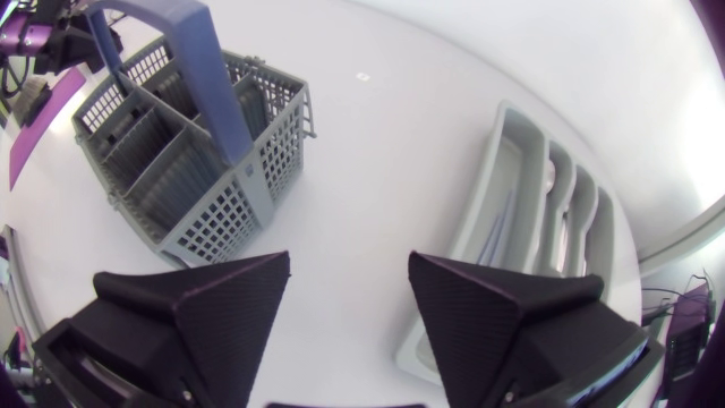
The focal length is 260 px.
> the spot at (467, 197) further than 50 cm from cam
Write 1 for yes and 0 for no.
0
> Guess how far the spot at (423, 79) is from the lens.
38.4 cm
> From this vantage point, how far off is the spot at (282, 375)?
17.9 cm
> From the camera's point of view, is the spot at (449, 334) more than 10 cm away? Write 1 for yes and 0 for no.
0
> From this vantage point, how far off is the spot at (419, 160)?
30.4 cm
